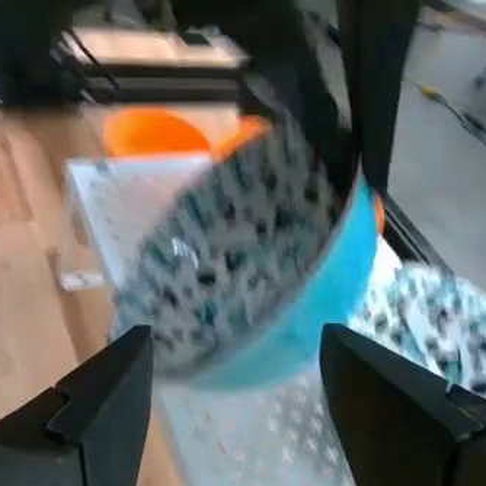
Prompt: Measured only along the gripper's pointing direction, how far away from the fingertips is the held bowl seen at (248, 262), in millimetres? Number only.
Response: 96

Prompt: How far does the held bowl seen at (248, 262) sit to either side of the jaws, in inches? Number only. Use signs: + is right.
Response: 0.4

